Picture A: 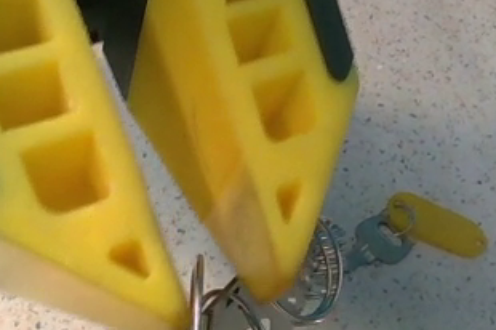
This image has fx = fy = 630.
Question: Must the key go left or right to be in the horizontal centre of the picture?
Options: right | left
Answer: left

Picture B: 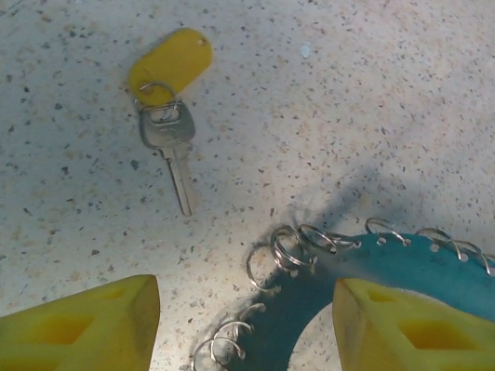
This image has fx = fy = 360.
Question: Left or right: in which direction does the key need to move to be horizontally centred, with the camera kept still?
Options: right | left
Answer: right

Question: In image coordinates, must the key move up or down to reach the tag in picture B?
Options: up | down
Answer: up

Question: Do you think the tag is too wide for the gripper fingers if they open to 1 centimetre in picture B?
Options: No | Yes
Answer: Yes

